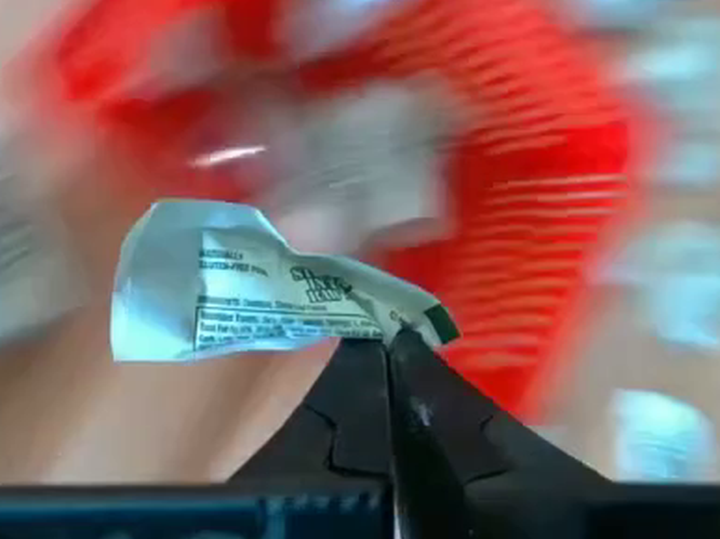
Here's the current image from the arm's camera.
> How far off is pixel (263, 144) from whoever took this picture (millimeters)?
Roughly 189 millimeters from the viewpoint.
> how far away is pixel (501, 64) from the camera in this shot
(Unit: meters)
Looks like 0.196 meters.
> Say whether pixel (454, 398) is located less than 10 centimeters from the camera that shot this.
Yes
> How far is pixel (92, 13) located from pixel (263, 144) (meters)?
Looks like 0.068 meters.
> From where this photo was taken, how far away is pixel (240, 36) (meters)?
Looks like 0.192 meters.
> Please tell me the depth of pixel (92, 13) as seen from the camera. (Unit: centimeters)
Around 13.0 centimeters.
